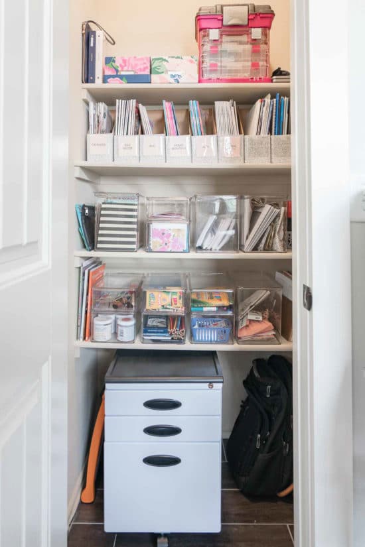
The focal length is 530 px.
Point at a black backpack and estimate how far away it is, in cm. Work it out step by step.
Pixel: (264, 430)
Endpoints: (257, 495), (272, 356)
Span in the image = sqrt((272 - 257)^2 + (495 - 356)^2) = 140 px
Real span ≈ 50.6 cm
Depth = focal length * real span / span in the image = 530 * 50.6 / 140 = 191.6 cm
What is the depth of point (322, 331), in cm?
129.5
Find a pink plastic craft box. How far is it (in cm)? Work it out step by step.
Pixel: (233, 43)
Endpoints: (227, 82), (241, 4)
Span in the image = sqrt((241 - 227)^2 + (82 - 4)^2) = 79 px
Real span ≈ 29.7 cm
Depth = focal length * real span / span in the image = 530 * 29.7 / 79 = 199.3 cm
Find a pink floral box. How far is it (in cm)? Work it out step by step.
Pixel: (127, 70)
Endpoints: (104, 70), (150, 69)
Span in the image = sqrt((150 - 104)^2 + (70 - 69)^2) = 46 px
Real span ≈ 16.9 cm
Depth = focal length * real span / span in the image = 530 * 16.9 / 46 = 194.7 cm
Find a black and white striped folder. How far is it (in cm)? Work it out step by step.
Pixel: (118, 223)
Endpoints: (113, 250), (125, 193)
Span in the image = sqrt((125 - 113)^2 + (250 - 193)^2) = 58 px
Real span ≈ 21.3 cm
Depth = focal length * real span / span in the image = 530 * 21.3 / 58 = 194.6 cm
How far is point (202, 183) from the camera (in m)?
2.226
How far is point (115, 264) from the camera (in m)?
2.246
